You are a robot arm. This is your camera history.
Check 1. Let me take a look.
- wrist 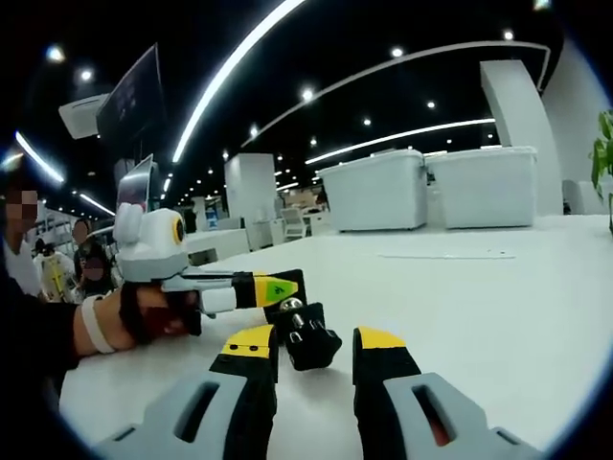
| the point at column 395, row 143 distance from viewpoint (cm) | 452.1 |
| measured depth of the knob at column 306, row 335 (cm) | 9.9 |
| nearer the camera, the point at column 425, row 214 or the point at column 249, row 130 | point at column 425, row 214 |
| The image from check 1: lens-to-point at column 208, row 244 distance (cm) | 179.5 |
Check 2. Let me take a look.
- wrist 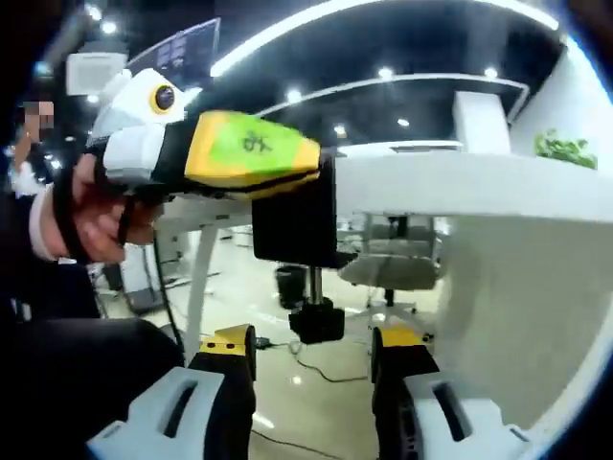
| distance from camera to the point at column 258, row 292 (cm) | 170.7 |
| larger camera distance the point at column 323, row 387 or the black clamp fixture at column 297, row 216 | point at column 323, row 387 |
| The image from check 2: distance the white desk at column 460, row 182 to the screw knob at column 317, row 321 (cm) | 10.1 |
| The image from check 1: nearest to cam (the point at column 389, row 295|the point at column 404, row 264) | point at column 389, row 295 |
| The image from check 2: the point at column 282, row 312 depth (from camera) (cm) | 135.6 |
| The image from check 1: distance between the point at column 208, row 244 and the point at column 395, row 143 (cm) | 474.1 |
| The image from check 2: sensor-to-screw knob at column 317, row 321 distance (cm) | 11.0 |
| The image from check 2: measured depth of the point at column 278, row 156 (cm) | 6.6 |
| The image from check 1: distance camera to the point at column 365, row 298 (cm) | 22.8 |
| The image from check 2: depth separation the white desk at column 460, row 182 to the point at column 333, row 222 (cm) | 2.4 |
